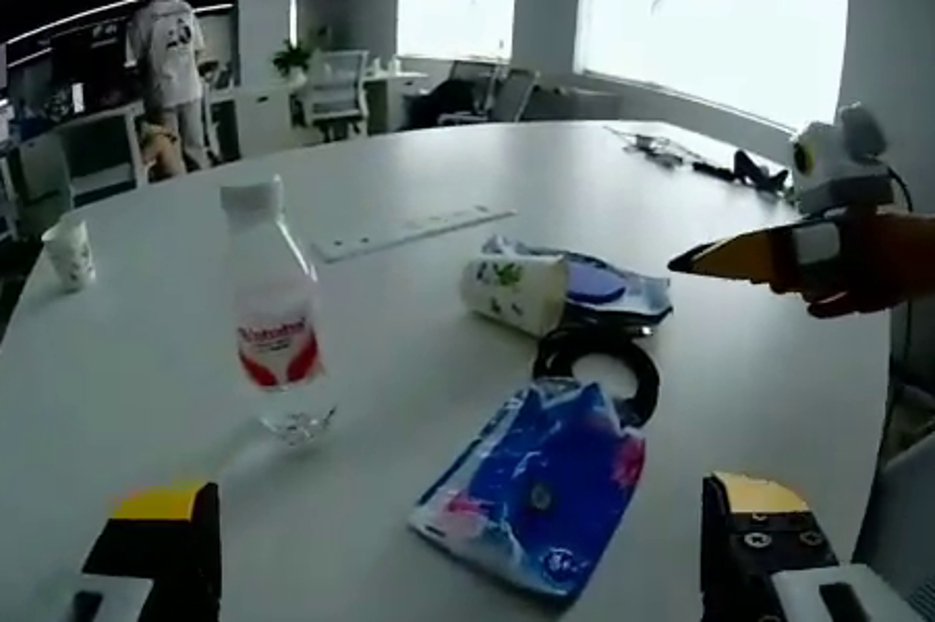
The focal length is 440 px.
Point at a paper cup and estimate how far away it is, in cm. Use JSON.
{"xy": [517, 291], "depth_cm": 36.0}
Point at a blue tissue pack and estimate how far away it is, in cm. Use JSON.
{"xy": [531, 502], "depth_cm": 22.1}
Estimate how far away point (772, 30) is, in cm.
147.0
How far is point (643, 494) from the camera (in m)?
0.24
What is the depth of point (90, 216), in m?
0.65
